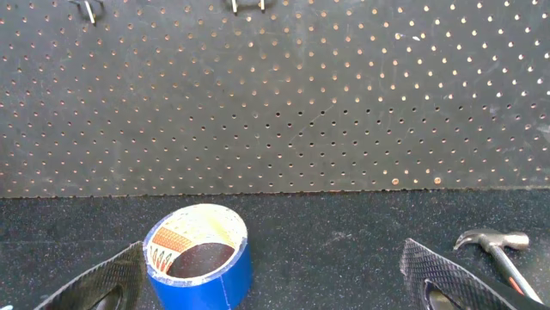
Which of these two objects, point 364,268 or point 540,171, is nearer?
point 364,268

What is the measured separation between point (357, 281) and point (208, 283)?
132 millimetres

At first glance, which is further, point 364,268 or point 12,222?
point 12,222

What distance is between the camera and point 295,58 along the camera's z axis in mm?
303

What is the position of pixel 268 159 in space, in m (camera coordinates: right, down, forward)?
(-0.006, 0.002, 0.349)

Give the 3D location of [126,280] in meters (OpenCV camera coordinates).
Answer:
(-0.044, 0.037, 0.084)

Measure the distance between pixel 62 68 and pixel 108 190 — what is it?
0.528ft

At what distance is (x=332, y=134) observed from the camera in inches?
13.07

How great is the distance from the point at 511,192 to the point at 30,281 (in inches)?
21.21

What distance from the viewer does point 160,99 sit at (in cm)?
33.1

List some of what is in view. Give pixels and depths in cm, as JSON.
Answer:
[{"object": "hammer", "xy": [493, 244], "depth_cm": 26.2}, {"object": "blue tape roll", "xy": [199, 253], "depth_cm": 29.2}, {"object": "pegboard", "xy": [300, 95], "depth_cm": 31.8}]

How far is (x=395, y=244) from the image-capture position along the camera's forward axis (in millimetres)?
284

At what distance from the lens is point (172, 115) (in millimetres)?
337

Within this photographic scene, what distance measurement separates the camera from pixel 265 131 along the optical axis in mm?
336

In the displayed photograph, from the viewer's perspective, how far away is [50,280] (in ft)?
0.899

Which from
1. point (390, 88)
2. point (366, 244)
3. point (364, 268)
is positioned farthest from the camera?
point (390, 88)

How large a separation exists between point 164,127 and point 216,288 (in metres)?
0.207

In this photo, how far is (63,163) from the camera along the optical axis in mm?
371
